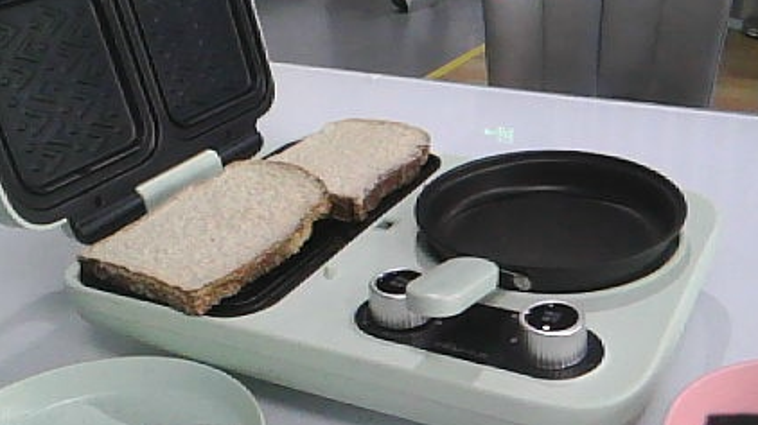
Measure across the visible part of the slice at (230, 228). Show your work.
Actual size: about 13.3 cm
Endpoints: (130, 289), (314, 178)
Apparent size = sqrt((314 - 130)^2 + (289 - 178)^2) = 215 px
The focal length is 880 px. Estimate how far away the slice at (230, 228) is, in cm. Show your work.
Distance = focal length * actual size / apparent size = 880 * 13.3 / 215 = 54.4 cm
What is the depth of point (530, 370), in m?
0.418
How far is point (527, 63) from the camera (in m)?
1.800
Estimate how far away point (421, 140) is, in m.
0.647
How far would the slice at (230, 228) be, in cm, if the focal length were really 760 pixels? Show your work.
Distance = focal length * actual size / apparent size = 760 * 13.3 / 215 = 47.0 cm
